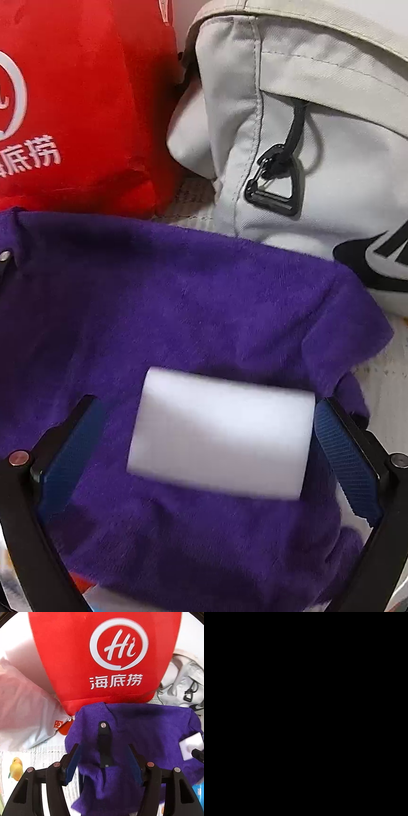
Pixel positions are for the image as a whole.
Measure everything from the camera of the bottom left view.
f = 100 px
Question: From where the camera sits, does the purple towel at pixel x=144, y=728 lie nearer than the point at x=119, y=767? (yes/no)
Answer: No.

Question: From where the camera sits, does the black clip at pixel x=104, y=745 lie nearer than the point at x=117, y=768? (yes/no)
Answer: No.

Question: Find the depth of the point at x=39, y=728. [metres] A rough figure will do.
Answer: 0.15 m.

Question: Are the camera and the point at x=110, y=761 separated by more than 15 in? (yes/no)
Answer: No.

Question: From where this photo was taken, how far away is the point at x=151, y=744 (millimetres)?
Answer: 181 mm.

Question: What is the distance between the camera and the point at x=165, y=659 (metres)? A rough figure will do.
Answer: 0.13 m.

